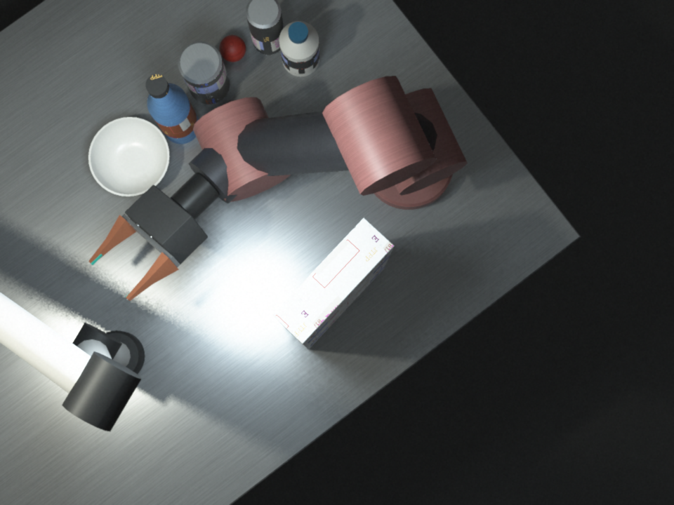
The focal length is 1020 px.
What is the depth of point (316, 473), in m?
2.214
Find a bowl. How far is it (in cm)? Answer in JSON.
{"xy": [128, 156], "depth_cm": 162.6}
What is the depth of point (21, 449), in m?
1.573
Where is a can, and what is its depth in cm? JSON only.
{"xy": [203, 72], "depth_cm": 152.1}
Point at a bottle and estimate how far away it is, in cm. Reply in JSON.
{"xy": [170, 109], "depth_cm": 147.0}
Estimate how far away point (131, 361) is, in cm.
155.5
